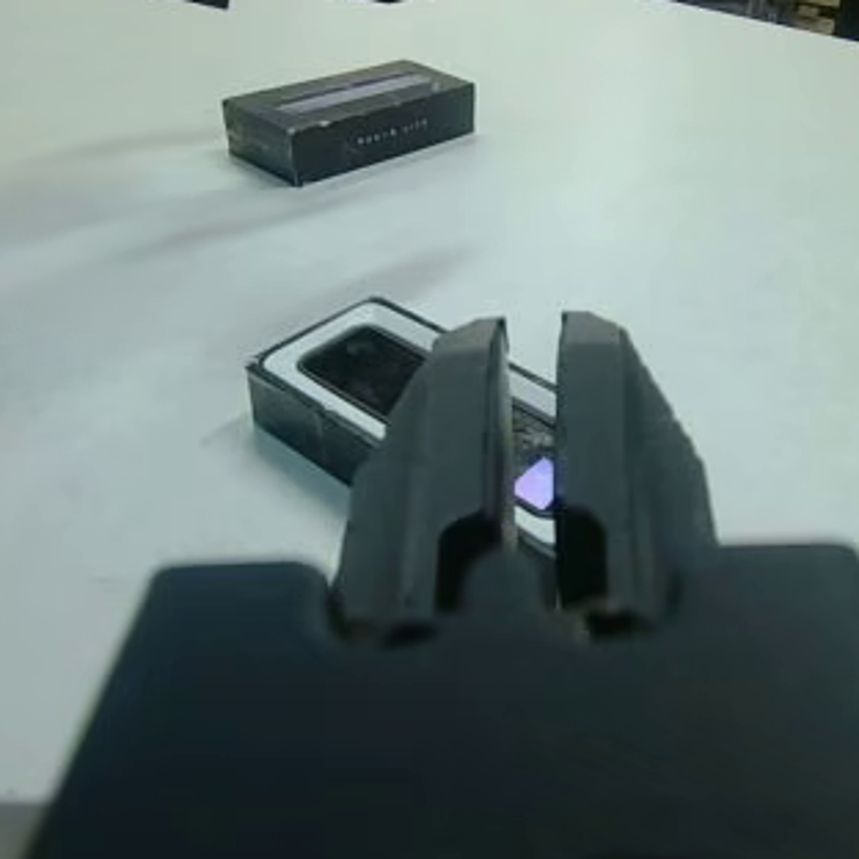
real length of the box at (x=309, y=130) = 128 mm
